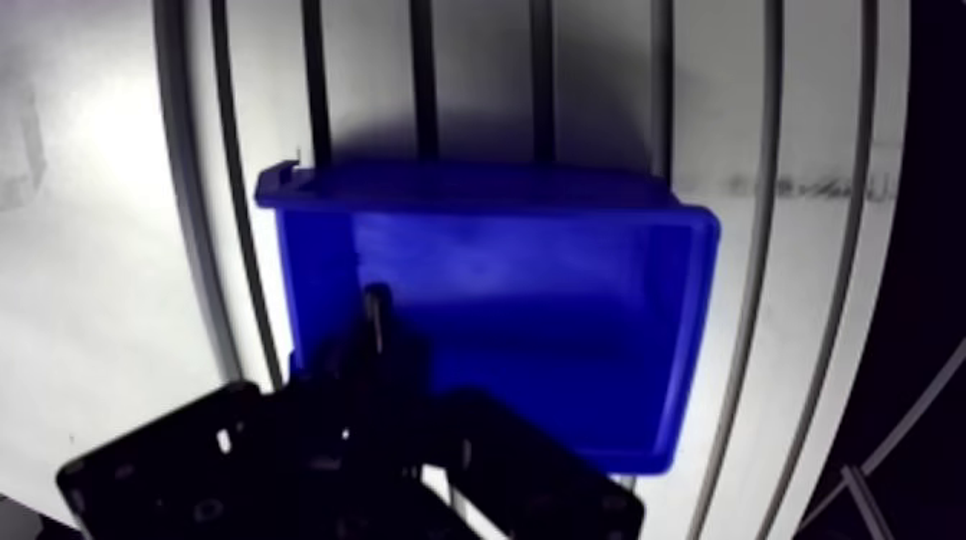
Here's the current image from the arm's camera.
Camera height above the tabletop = 22.6cm
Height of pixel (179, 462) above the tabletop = 15.2cm
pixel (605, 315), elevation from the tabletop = 0.0cm
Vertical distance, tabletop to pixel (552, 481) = 15.0cm
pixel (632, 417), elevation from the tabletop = 4.7cm
